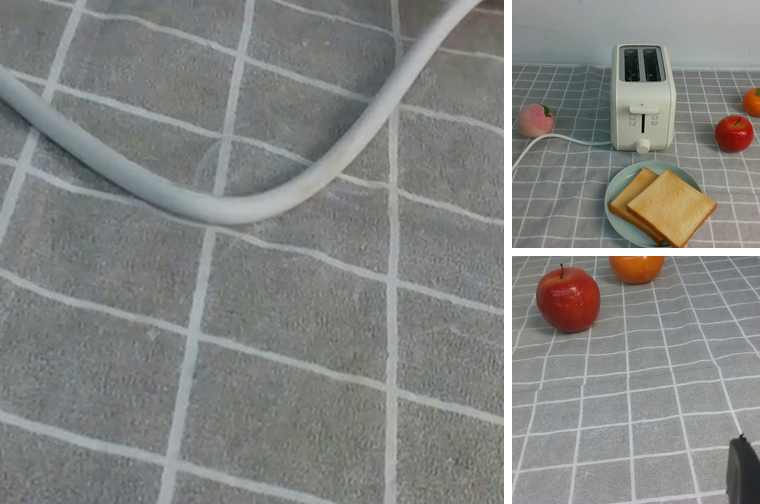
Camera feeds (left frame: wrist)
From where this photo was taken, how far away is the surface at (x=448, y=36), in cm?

About 39.7 cm.

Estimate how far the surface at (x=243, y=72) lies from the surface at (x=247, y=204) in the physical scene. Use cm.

About 5.4 cm.

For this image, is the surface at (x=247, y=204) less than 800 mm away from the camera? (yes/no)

Yes.

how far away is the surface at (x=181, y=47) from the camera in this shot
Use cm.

About 35.0 cm.

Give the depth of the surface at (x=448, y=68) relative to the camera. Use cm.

About 39.4 cm.

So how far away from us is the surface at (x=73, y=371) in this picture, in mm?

About 254 mm.

